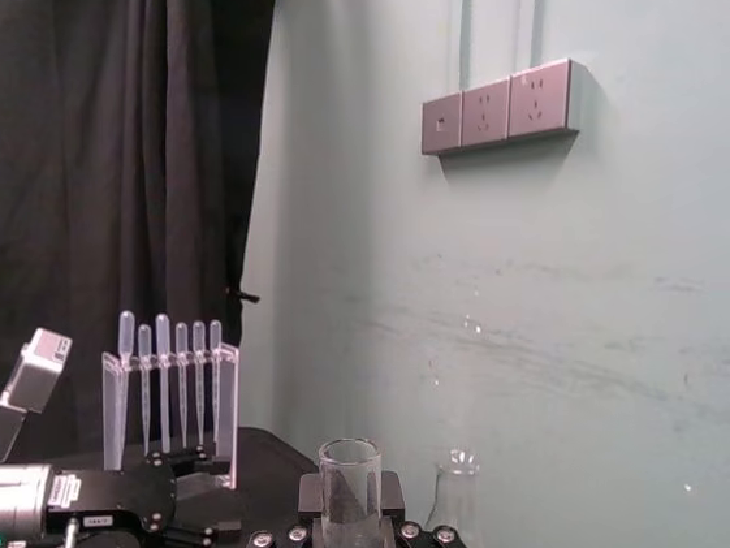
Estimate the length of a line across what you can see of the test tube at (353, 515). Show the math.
Actual size ~ 1.6 cm
Edges: (322, 517), (380, 514)
Size in the image = sqrt((380 - 322)**2 + (517 - 514)**2) = 58 px
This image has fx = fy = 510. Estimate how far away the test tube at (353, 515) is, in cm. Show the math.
Distance from the camera = focal length * actual size / size in the image = 510 * 1.6 / 58 = 14.1 cm
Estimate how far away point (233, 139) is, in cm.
115.1
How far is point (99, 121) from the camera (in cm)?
110.2
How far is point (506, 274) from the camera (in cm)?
79.7
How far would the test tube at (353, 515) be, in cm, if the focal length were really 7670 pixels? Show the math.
Distance from the camera = focal length * actual size / size in the image = 7670 * 1.6 / 58 = 211.6 cm
